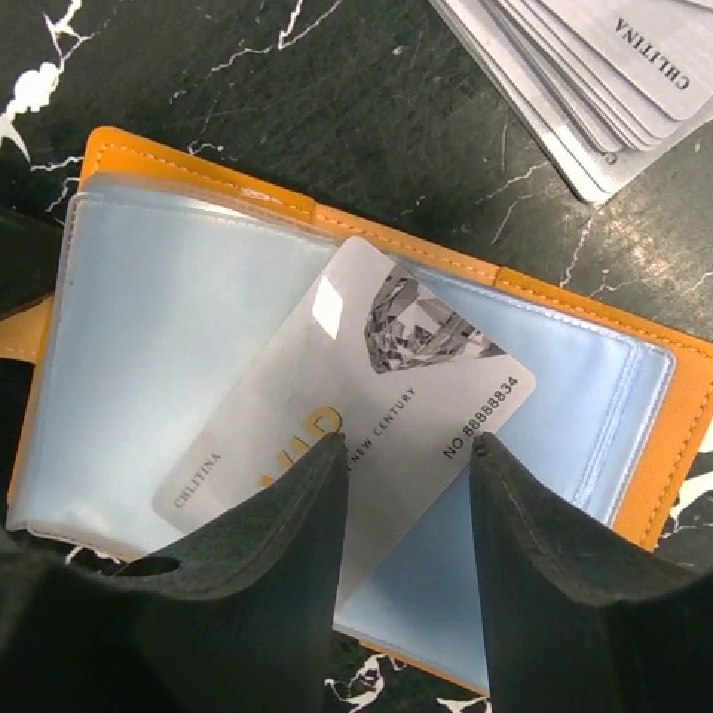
right or left: where does the white printed VIP card @ column 376, row 370 have to go to get to the white VIP credit card @ column 675, row 45?
(A) left
(B) right
B

In this photo, would you say the white VIP credit card @ column 675, row 45 is down or up from the white printed VIP card @ column 376, row 370?
(A) down
(B) up
B

Say the robot moves its gripper 0.03 meters forward in the direction it's pointing. Would the fingertips end up short of where they'd be level with the white VIP credit card @ column 675, row 45?
(A) Yes
(B) No
A

